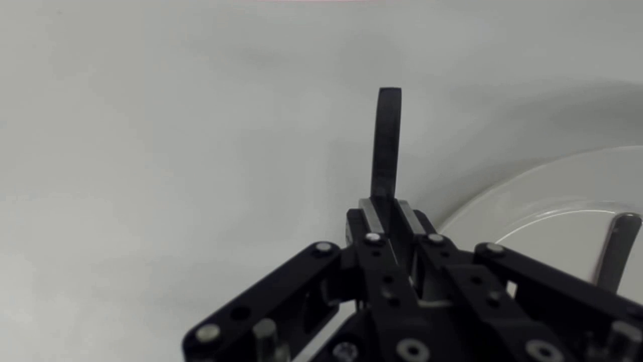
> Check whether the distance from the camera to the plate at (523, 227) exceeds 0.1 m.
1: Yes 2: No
1
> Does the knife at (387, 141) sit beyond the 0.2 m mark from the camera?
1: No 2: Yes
1
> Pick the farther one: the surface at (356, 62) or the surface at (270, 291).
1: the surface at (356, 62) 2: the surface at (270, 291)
1
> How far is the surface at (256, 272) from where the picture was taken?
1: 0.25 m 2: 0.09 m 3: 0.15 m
1
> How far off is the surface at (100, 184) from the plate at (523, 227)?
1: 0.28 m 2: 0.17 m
1
